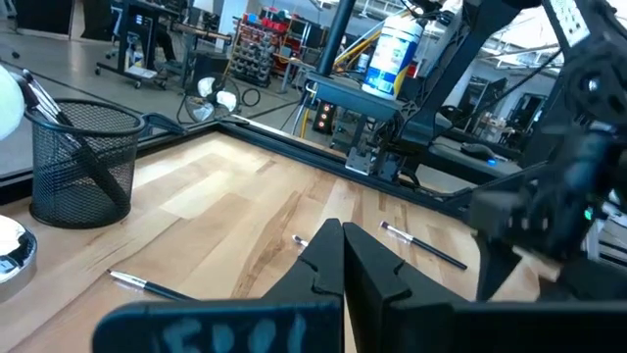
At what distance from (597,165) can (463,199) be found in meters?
0.351

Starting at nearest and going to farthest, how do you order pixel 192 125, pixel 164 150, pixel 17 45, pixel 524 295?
pixel 524 295, pixel 164 150, pixel 192 125, pixel 17 45

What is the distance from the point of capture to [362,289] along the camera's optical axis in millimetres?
75

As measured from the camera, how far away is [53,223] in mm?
279

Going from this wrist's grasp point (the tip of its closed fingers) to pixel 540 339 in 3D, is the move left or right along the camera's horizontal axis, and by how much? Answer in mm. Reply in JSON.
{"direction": "right", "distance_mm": 17}

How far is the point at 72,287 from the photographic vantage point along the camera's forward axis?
0.232m

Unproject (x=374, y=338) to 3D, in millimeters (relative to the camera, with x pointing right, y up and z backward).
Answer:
(13, -34, -68)

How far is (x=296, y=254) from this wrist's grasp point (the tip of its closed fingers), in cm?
26.0

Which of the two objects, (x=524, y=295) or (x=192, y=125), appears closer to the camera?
(x=524, y=295)

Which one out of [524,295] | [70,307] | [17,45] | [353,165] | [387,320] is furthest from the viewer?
[17,45]

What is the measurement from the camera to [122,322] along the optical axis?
36 millimetres

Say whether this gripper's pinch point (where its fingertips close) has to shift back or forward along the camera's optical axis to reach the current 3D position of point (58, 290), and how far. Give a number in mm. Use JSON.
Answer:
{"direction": "forward", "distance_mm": 117}

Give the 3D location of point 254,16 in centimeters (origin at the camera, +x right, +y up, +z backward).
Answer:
(-83.7, 219.9, -425.5)

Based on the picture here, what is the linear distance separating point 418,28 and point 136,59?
3.866 meters

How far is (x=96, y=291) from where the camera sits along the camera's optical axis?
23.6cm

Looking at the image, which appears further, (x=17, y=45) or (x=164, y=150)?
(x=17, y=45)

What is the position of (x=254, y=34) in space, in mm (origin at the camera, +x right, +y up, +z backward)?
(-845, 1967, -4302)

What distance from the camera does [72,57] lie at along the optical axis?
3.897 meters

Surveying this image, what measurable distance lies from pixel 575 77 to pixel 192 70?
13.042 feet

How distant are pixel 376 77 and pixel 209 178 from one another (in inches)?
24.60

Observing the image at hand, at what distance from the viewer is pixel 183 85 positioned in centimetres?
387.6

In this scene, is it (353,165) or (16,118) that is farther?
(353,165)

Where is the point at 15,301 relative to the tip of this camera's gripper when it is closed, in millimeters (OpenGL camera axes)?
(-211, -63, -101)

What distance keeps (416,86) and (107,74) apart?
13.456 ft

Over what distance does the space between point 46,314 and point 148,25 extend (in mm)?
4232

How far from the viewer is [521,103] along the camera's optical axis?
3975 mm

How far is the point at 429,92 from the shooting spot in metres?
0.543
